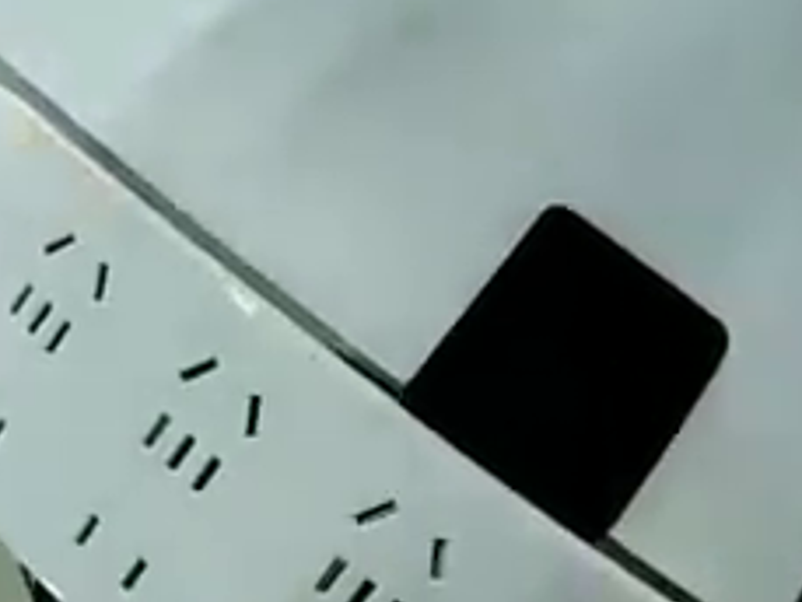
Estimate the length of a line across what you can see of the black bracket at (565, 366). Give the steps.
True span ≈ 5.0 cm
Edges: (474, 299), (668, 442)
Apparent span = √((668 − 474)² + (442 − 299)²) = 241 px
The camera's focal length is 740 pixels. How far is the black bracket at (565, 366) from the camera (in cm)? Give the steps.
Distance = focal length × true span ÷ apparent span = 740 × 5.0 ÷ 241 = 15.4 cm
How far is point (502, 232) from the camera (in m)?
0.156
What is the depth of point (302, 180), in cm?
15.6
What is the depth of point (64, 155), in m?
0.140
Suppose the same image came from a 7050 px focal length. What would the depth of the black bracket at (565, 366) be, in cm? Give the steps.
Distance = focal length × true span ÷ apparent span = 7050 × 5.0 ÷ 241 = 146.3 cm
